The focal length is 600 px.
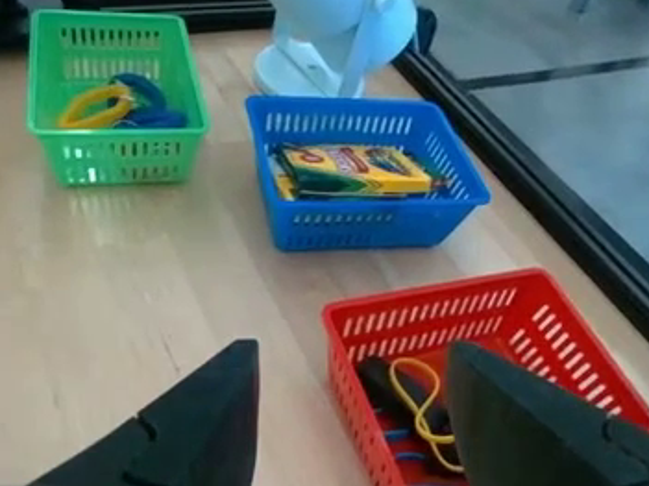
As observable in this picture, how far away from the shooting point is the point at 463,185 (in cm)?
43.3

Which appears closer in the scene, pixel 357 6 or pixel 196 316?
pixel 196 316

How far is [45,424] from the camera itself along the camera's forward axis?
298 millimetres

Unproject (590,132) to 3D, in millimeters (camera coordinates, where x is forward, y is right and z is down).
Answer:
(2298, 997, -415)

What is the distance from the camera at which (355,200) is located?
38.5 centimetres

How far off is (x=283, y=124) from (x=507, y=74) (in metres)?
2.25

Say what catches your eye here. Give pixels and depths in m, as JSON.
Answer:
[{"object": "green basket", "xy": [110, 100], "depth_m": 0.474}, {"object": "blue basket", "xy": [365, 172], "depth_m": 0.427}, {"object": "red basket", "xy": [389, 455], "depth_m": 0.267}]

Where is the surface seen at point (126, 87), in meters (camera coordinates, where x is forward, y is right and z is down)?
(0.470, -0.155, -0.122)

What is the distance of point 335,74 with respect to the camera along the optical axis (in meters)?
0.55

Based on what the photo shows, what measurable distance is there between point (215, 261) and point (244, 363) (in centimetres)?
31.1

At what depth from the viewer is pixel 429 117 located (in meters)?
0.48

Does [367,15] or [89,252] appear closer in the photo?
[89,252]

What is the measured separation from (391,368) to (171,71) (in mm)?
310

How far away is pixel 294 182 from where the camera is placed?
16.08 inches

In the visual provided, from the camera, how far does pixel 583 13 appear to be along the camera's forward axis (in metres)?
3.08

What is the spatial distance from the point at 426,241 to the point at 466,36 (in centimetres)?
246.7

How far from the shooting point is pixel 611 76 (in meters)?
2.67

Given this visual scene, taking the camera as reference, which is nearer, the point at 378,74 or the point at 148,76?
the point at 148,76
